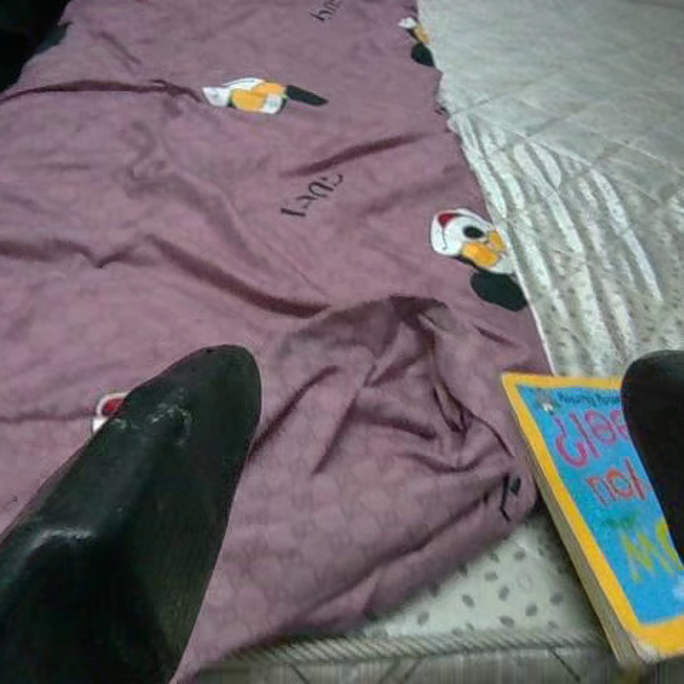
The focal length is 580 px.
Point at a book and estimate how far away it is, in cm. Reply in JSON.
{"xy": [619, 533], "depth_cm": 33.4}
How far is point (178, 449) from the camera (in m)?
0.068
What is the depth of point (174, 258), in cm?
43.7
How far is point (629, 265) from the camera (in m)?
0.576
